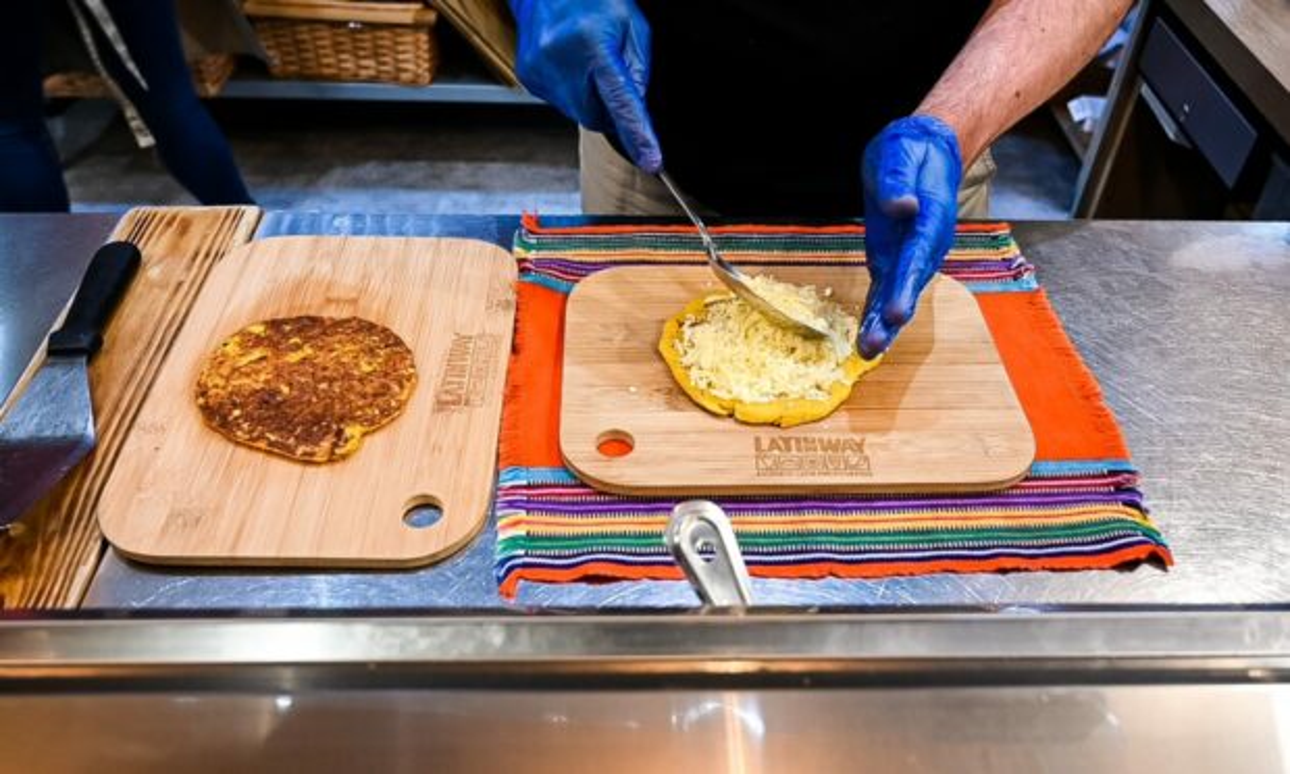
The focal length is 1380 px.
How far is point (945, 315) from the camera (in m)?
1.016
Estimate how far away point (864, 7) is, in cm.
109.2
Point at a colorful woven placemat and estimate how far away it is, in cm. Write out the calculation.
Position in the image: (820, 529)
Edge pixels: (508, 410), (1132, 467)
Apparent size = √((1132 − 508)² + (467 − 410)²) = 627 px
Real size ≈ 40.3 cm
Distance from the camera = focal length × real size / apparent size = 1380 × 40.3 / 627 = 88.7 cm
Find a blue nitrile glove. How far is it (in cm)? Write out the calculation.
Position in the image: (906, 219)
Edge pixels: (881, 352), (924, 115)
Apparent size = √((924 − 881)² + (352 − 115)²) = 241 px
Real size ≈ 16.5 cm
Distance from the camera = focal length × real size / apparent size = 1380 × 16.5 / 241 = 94.5 cm
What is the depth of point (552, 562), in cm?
85.1
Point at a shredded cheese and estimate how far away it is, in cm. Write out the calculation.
Position in the image: (766, 346)
Edge pixels: (679, 352), (854, 340)
Apparent size = √((854 − 679)² + (352 − 340)²) = 175 px
Real size ≈ 12.3 cm
Distance from the camera = focal length × real size / apparent size = 1380 × 12.3 / 175 = 97.0 cm
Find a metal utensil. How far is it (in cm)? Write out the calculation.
Position in the image: (739, 275)
Edge pixels: (658, 173), (810, 338)
Apparent size = √((810 − 658)² + (338 − 173)²) = 224 px
Real size ≈ 16.1 cm
Distance from the camera = focal length × real size / apparent size = 1380 × 16.1 / 224 = 99.2 cm
